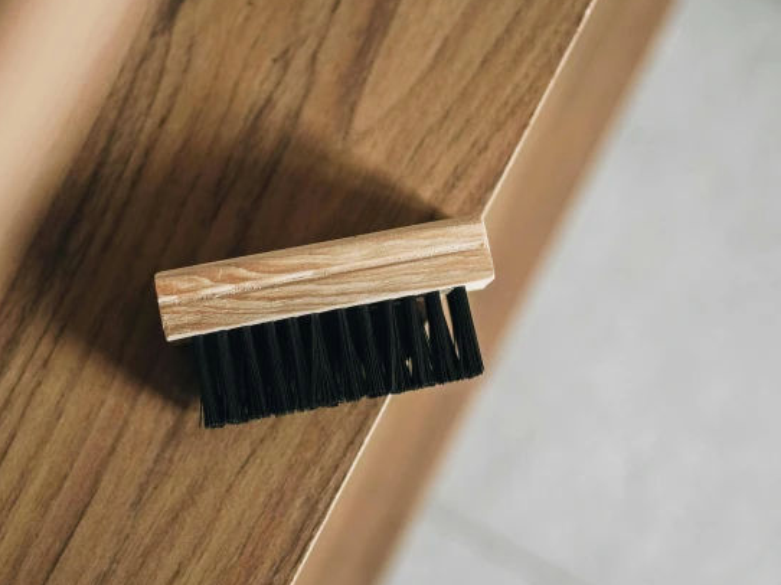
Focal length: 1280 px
### Please tell me the depth of the brush head near (336,356) as seen from the camera. Answer in a sentence.
It's roughly 37.7 cm from the lens.

### Does the wooden brush handle near (323,277) sit beyond the 52 cm mark from the camera?
no

### Depth estimate for the brush near (332,320), please. Answer in a sentence.
I'd estimate 37.7 cm.

### Work out whether the point at (507,231) or the point at (346,391) is the more distant one. Answer in a sentence.
The point at (507,231) is deeper.

### The brush near (332,320) to the brush head near (336,356), how far? Answer in a sentence.
My estimate is 1.1 cm.

